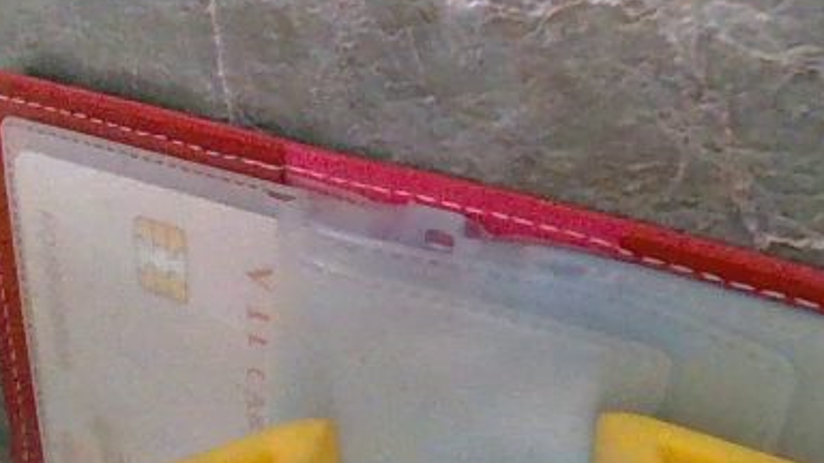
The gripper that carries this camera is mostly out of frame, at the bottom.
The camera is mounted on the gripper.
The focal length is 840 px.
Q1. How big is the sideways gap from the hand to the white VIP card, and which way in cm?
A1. Left 4.3 cm.

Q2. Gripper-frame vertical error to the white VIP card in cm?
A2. Up 0.8 cm.

